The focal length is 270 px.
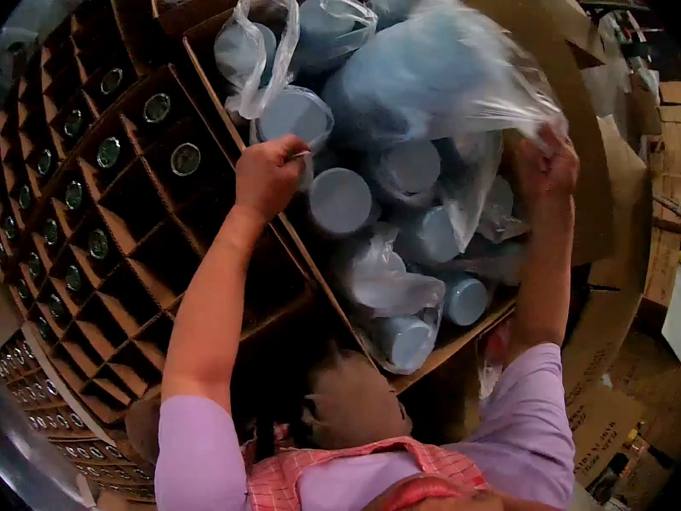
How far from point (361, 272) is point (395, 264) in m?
0.05

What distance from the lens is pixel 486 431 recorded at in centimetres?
21.1

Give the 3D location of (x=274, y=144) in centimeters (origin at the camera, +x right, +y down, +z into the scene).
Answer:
(-7.0, -12.1, 26.2)

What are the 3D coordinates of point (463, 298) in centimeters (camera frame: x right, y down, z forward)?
(22.7, 7.8, 44.4)

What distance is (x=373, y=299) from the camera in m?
0.38

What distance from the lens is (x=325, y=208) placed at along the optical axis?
0.35 m

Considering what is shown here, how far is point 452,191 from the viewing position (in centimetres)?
38.9

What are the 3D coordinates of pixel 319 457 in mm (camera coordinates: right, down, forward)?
(-18, 200, 206)

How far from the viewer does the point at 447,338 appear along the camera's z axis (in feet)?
1.49

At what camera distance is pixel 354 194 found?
0.35 metres

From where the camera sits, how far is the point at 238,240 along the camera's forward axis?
262mm

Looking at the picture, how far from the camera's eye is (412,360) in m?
0.42

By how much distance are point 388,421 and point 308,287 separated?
223mm

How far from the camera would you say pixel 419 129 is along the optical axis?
0.935 feet

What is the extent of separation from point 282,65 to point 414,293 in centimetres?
35.7

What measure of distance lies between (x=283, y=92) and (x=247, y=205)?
0.17 m
